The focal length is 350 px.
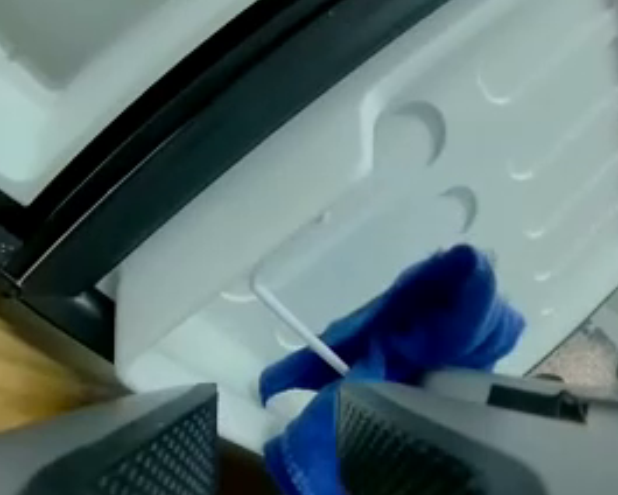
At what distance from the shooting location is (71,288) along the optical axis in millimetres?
144

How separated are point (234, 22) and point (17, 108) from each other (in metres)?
0.160

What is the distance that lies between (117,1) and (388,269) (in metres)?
0.338

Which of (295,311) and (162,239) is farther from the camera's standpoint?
(295,311)

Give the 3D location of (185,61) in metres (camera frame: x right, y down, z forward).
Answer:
(-0.058, -0.087, 0.146)

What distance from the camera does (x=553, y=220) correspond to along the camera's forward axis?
0.802ft

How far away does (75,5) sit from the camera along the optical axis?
242mm

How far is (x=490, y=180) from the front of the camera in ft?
0.660

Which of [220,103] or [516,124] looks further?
[516,124]

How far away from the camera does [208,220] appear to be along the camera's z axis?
0.444ft

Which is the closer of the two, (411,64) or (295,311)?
(411,64)

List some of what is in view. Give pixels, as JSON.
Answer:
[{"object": "cloth", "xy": [423, 316]}]

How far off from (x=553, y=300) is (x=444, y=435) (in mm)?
308

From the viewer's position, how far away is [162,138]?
0.130 m

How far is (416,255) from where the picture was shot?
8.36 inches

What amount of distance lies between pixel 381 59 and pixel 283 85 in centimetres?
4.3

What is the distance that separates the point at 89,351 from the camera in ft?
0.542

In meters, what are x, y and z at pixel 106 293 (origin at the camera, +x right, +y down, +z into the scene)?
(-0.098, 0.024, 0.156)
